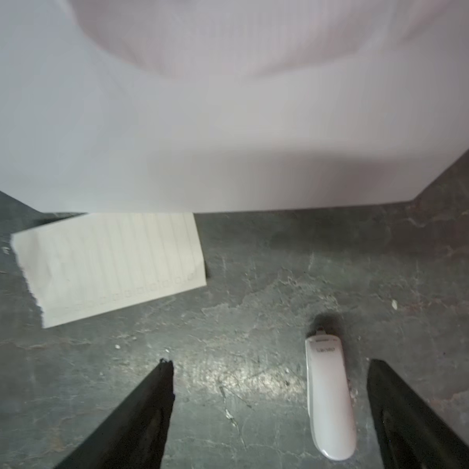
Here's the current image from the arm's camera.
In 3D, how far are the fingertips from the stapler at column 329, row 398? Give it in centimetres. 8.2
how far from the loose receipt at column 111, row 268 are the gripper tips right now
Give it in centimetres. 15.8
Is the white bag at column 221, row 121 leftwards compared to the claw? Yes.
how far till the fingertips are even with the white bag at column 221, row 121
Give it in centimetres. 4.3
